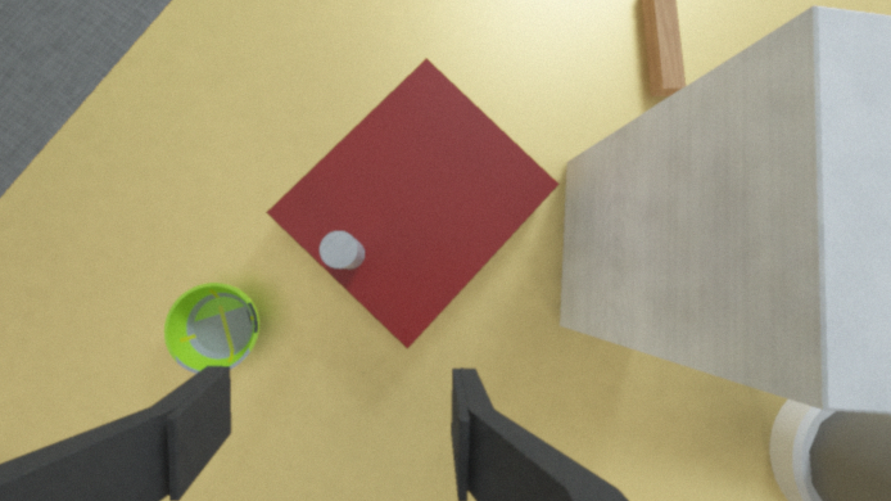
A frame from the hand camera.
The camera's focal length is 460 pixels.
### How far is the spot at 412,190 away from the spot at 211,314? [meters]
About 0.142 metres

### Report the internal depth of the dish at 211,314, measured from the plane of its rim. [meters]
About 0.017 metres

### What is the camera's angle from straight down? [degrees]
About 7°

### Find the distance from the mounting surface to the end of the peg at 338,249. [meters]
About 0.056 metres

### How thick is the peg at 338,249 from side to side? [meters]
About 0.017 metres

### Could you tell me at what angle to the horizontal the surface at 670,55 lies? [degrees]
About 0°

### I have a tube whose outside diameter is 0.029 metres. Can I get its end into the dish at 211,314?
Yep

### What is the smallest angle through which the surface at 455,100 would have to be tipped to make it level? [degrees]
About 0°

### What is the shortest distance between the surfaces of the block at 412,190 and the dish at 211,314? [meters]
About 0.042 metres

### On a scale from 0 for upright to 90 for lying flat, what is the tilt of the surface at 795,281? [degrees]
About 0°

